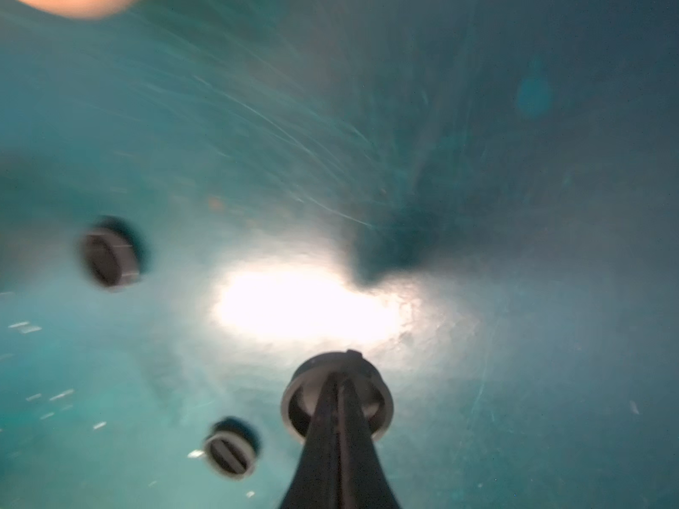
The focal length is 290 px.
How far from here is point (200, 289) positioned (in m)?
0.16

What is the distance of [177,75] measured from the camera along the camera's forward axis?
0.12 m

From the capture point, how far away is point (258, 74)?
0.392 feet

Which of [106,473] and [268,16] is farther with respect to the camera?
[106,473]

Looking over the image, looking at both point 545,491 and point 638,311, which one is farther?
point 545,491

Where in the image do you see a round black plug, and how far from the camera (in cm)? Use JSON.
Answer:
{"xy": [308, 397], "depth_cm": 9.9}

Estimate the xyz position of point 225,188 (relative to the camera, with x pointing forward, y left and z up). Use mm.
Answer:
(137, 56, 30)

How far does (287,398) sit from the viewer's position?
9.7 centimetres

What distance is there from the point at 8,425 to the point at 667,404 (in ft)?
1.39

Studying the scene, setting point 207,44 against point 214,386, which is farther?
point 214,386

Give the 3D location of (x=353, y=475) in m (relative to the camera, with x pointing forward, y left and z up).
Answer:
(0.067, -0.003, -0.046)

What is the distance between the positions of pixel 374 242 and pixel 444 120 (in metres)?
0.06

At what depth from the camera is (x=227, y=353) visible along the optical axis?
16.5 centimetres

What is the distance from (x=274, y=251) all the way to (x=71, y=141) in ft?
0.40

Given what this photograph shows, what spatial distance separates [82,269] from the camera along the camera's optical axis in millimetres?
167

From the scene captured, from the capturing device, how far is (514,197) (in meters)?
0.12

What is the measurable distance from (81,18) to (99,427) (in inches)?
9.41

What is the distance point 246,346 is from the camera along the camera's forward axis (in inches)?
6.37
